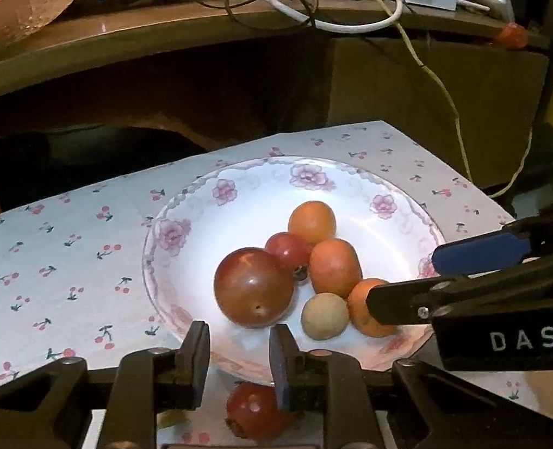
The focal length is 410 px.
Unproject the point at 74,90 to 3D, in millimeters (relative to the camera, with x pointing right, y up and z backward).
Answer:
(-198, 136, -351)

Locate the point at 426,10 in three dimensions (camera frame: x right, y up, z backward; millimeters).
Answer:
(202, 279, -450)

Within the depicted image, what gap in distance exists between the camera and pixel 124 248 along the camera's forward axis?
269 mm

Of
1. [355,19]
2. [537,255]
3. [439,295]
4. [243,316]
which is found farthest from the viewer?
[355,19]

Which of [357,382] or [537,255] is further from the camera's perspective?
[537,255]

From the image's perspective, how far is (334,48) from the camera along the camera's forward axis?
36.8 centimetres

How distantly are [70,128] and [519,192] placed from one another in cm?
91.2

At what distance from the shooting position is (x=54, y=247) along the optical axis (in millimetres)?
264

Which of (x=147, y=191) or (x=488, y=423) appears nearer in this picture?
(x=488, y=423)

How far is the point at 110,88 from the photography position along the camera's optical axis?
0.360 metres

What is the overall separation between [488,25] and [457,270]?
435 millimetres

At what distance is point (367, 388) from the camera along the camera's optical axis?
8.4 centimetres

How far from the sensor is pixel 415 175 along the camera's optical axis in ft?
1.148

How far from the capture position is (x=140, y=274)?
25.2cm

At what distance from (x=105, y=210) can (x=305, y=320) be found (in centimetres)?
18.6

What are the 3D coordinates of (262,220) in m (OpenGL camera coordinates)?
(-0.010, 0.003, -0.282)

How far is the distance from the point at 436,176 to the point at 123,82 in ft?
1.037

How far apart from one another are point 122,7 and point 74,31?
3.76 inches

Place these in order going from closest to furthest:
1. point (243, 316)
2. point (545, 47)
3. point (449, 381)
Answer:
point (449, 381) < point (243, 316) < point (545, 47)

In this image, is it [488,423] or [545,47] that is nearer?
[488,423]

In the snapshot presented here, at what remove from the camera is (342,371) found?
0.093 metres

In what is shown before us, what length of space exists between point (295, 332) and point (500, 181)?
546mm

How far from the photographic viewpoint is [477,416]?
2.61 inches
